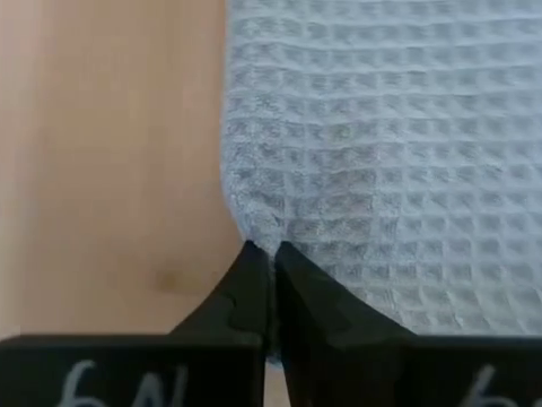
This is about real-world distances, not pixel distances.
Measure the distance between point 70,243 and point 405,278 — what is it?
112 millimetres

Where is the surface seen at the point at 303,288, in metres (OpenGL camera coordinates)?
(0.006, -0.017, -0.075)

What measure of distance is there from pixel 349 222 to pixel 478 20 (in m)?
0.077

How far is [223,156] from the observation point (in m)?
0.117

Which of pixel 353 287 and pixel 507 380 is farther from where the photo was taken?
pixel 353 287

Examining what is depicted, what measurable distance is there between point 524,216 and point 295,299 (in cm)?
9.0

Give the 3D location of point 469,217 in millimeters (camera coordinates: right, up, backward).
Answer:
(63, -4, -122)

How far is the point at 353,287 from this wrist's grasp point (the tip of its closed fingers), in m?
0.028

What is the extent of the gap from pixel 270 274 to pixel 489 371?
0.175ft

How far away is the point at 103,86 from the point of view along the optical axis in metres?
0.122

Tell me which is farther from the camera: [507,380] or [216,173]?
[216,173]

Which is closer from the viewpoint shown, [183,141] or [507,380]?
[507,380]

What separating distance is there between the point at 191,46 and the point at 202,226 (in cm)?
6.2

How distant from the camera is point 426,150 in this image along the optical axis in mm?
121

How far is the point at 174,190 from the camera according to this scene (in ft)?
0.395

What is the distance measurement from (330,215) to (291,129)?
0.030 meters

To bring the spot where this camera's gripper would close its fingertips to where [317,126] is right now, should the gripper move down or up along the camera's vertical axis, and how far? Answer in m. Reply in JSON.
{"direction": "up", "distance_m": 0.043}

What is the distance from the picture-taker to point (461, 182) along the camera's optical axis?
122mm

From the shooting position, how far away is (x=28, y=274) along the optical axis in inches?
4.66

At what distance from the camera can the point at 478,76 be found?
12.3cm

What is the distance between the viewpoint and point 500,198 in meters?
0.122

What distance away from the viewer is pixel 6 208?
11.9 cm

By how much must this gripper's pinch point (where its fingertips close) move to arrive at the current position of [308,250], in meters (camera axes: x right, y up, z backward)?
(0.012, 0.004, -0.006)

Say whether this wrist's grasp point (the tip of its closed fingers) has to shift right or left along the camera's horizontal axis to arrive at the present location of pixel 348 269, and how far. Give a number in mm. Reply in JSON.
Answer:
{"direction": "right", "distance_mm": 24}

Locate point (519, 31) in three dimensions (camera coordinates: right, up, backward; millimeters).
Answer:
(79, 55, -124)
